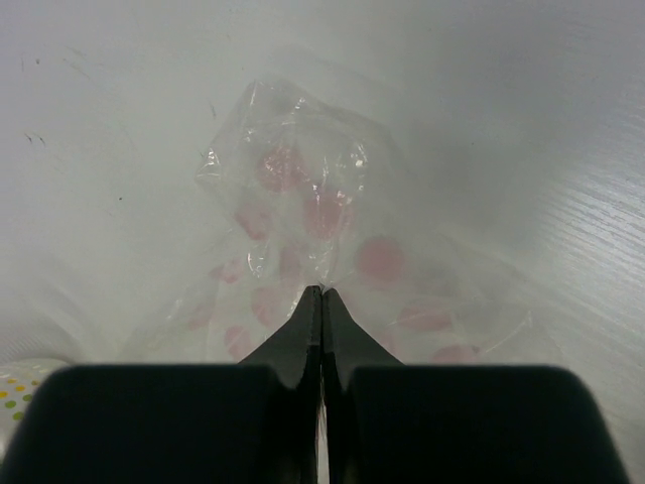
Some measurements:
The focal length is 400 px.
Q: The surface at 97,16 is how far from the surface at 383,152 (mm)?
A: 225 millimeters.
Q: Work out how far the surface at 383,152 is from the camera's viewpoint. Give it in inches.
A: 7.7 inches.
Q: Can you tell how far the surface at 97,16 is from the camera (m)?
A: 0.265 meters.
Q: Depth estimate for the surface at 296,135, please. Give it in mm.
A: 214 millimeters.
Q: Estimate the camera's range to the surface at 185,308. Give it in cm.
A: 28.8 centimeters.
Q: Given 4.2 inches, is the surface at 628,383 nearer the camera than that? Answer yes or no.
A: No.
